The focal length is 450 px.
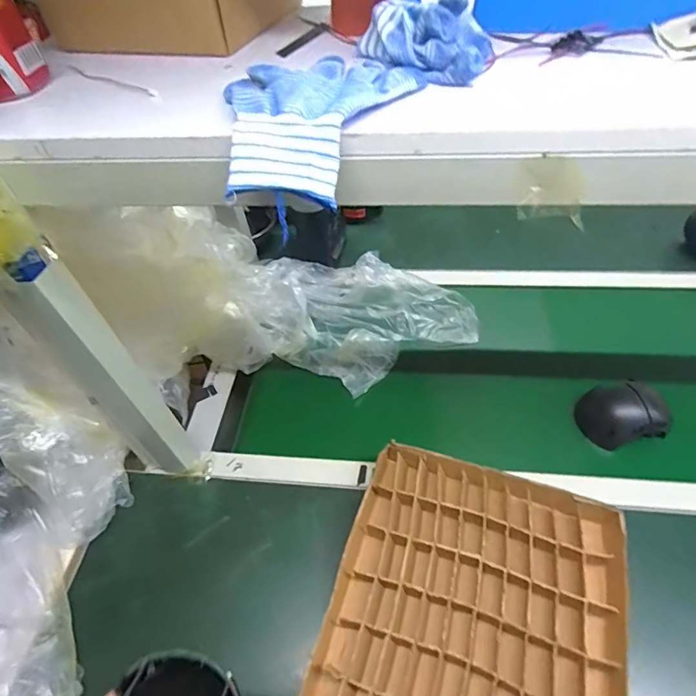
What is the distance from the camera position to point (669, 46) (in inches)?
14.34

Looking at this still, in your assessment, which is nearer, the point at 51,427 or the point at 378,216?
the point at 51,427

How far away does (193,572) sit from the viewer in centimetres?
62.5

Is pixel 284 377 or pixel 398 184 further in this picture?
pixel 284 377

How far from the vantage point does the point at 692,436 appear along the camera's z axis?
0.766m

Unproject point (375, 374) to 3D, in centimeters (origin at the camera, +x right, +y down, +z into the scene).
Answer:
(4.9, 4.8, 80.8)

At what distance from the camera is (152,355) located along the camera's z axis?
0.736 m

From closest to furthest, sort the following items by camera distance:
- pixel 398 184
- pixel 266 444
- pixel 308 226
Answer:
pixel 398 184
pixel 266 444
pixel 308 226

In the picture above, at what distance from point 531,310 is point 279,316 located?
504 mm

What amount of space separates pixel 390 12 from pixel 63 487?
0.643 meters

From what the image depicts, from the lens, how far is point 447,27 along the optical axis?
0.333 m

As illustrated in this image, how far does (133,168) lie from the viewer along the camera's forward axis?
1.139 ft

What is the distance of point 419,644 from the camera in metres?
0.507

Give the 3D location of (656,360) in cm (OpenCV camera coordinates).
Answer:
(53.6, 2.2, 78.8)

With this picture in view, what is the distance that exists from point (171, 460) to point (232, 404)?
0.719 feet

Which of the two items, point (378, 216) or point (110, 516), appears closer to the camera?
point (110, 516)

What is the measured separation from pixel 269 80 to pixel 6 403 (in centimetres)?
56.0

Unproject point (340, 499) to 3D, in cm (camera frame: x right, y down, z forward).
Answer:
(-1.1, 21.8, 65.1)

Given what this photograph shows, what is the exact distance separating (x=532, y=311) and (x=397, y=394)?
0.334 m

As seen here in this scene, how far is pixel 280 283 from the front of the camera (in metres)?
0.899

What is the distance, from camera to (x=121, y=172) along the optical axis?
0.352 metres

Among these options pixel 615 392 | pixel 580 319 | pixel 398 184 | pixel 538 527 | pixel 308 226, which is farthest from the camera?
pixel 308 226

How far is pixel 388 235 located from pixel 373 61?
751mm
